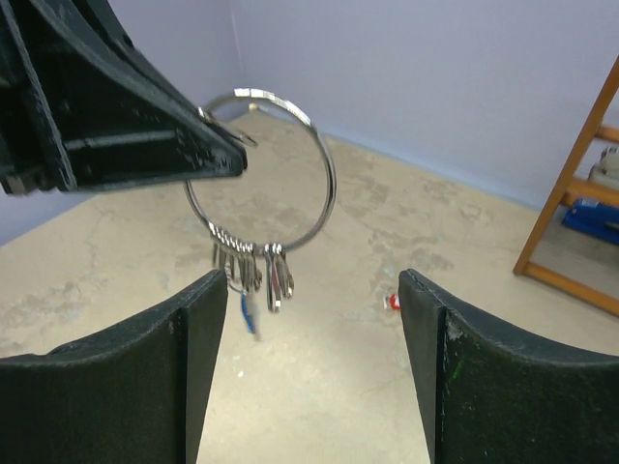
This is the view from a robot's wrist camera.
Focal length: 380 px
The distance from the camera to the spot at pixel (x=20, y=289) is five hundred forty-five millimetres.
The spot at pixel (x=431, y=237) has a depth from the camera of five hundred sixty-six millimetres.
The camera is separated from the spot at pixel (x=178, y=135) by one hundred seventy-nine millimetres.
